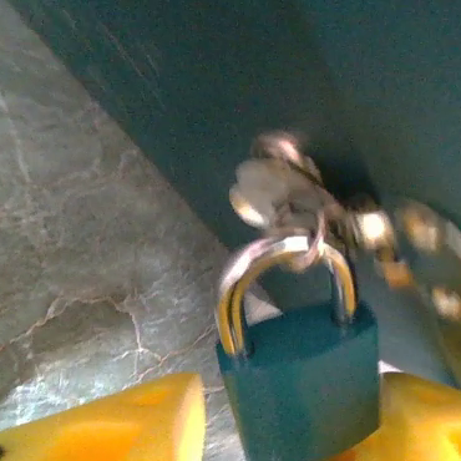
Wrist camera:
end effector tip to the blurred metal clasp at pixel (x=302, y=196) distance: 47 millimeters.
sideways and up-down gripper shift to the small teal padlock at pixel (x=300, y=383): Right by 2 millimeters; up by 15 millimeters.
